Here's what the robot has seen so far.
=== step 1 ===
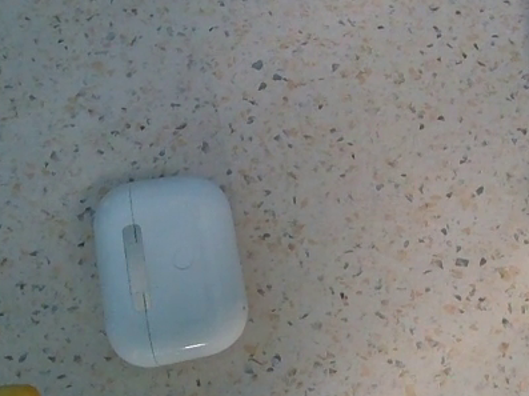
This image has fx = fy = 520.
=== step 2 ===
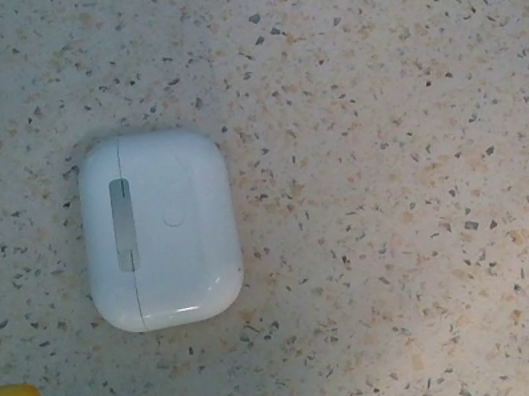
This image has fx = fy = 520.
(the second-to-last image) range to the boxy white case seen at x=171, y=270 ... 0.16 m
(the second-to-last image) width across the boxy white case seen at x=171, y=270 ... 0.04 m
